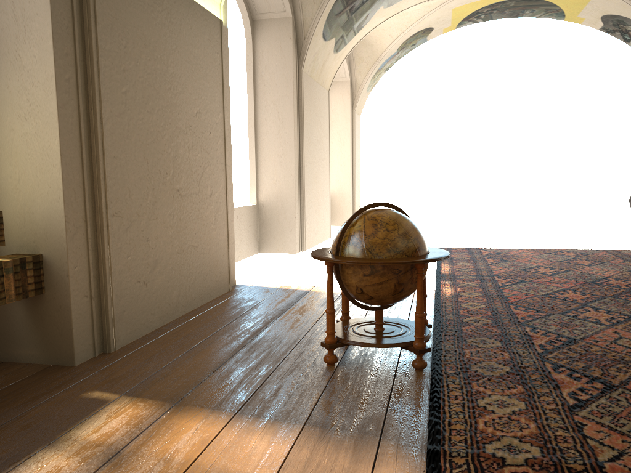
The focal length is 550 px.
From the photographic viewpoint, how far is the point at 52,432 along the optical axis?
3.64 meters

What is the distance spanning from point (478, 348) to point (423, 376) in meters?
0.96

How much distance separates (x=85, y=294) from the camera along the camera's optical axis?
5099 millimetres

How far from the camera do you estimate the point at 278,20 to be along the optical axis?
39.5 feet

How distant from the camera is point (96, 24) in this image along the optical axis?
5049mm

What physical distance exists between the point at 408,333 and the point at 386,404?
44.2 inches

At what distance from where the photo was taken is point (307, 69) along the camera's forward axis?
42.4 feet

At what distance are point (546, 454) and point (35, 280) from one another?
427cm

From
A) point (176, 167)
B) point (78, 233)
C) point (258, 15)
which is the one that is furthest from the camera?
point (258, 15)

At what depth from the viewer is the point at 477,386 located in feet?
14.0

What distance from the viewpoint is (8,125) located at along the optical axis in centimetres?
483

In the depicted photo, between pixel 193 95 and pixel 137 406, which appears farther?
pixel 193 95

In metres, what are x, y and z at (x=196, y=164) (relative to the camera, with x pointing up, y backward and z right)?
(1.09, -7.19, -1.56)

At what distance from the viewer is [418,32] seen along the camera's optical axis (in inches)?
751

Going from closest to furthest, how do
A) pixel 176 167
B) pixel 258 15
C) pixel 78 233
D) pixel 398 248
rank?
pixel 398 248 → pixel 78 233 → pixel 176 167 → pixel 258 15

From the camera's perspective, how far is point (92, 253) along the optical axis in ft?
17.1

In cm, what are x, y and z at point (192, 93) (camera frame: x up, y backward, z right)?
(198, -703, -158)

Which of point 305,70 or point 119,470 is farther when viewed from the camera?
point 305,70

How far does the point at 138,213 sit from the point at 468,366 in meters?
3.66

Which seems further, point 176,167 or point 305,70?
point 305,70

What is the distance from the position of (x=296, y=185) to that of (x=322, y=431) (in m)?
9.25

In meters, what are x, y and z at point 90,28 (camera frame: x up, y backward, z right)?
(2.00, -5.00, -2.06)

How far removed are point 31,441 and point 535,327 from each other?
489cm
